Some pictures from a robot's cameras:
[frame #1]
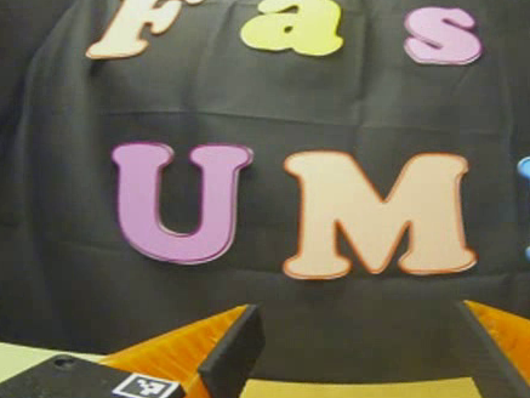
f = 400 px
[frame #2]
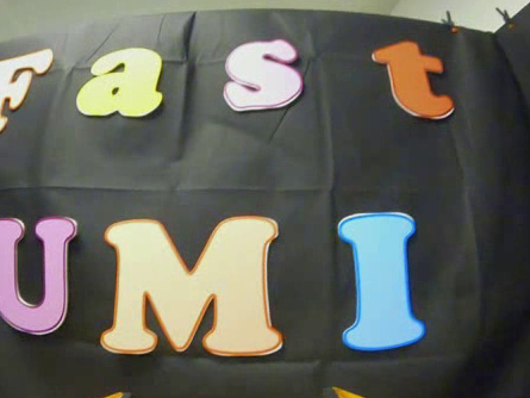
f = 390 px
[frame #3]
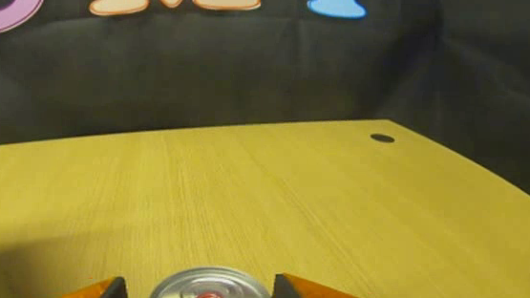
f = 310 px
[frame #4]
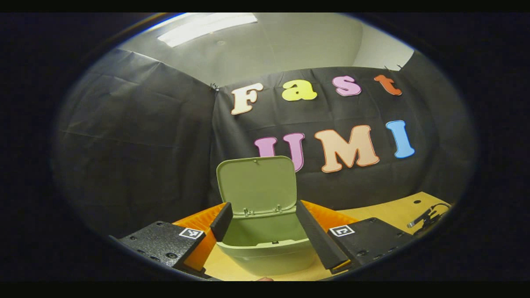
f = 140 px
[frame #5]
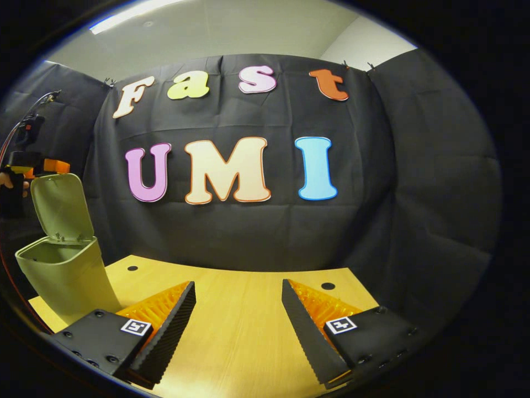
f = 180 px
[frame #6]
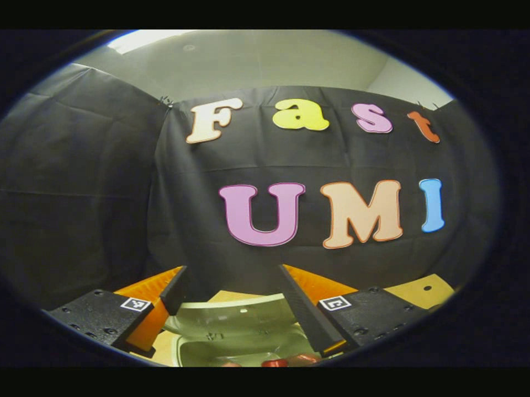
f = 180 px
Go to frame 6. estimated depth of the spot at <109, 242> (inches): 16.0
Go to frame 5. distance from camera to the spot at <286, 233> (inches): 30.9
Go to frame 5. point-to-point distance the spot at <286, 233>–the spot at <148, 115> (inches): 41.4
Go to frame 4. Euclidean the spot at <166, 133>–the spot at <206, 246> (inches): 30.3
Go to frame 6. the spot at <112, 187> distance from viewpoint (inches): 17.5
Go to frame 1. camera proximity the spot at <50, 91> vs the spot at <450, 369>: spot at <450, 369>
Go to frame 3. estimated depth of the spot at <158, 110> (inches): 27.0
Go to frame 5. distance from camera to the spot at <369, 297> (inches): 19.8
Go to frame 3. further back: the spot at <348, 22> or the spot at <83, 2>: spot at <348, 22>
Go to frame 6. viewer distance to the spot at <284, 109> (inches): 28.3
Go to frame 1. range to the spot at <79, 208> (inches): 29.9
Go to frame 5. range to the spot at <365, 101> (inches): 28.7
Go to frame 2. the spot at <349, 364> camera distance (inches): 27.5
